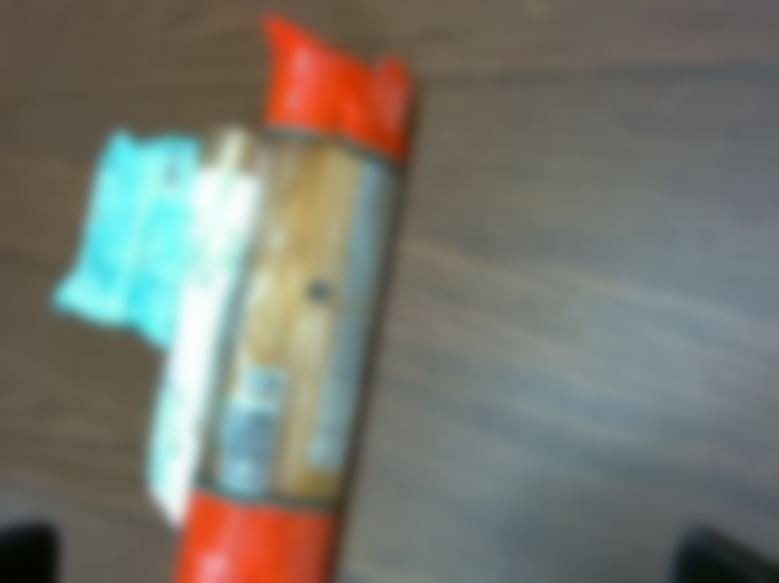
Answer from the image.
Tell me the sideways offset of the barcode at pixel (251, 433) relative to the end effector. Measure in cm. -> Left: 5.3 centimetres.
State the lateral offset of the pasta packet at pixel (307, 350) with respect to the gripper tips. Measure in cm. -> Left: 2.7 centimetres.
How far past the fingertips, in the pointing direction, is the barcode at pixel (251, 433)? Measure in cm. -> 18.5 centimetres.
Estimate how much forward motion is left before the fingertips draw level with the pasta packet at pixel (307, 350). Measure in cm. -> 21.0 centimetres.
